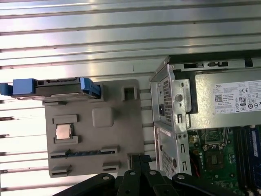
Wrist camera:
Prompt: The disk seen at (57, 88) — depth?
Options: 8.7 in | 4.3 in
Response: 8.7 in

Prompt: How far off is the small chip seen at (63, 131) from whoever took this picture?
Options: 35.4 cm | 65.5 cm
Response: 35.4 cm

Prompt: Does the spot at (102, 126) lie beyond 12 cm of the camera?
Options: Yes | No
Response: Yes

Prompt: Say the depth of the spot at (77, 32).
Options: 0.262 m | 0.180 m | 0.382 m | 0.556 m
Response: 0.382 m

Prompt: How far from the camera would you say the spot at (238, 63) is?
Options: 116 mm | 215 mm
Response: 215 mm

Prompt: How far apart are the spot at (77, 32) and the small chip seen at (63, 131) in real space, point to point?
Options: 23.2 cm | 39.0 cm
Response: 23.2 cm

